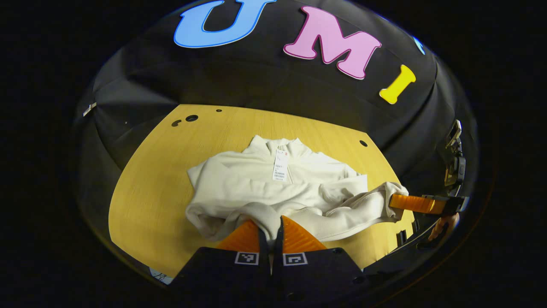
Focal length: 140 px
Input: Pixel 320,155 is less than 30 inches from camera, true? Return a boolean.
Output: True
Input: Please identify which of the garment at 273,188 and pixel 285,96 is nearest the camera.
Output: the garment at 273,188
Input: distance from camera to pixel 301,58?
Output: It's about 12.4 inches away.
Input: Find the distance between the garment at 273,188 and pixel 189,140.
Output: I'd say 13.0 inches.
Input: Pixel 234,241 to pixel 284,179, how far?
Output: About 11.1 inches apart.
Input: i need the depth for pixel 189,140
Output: It's roughly 15.8 inches from the lens.
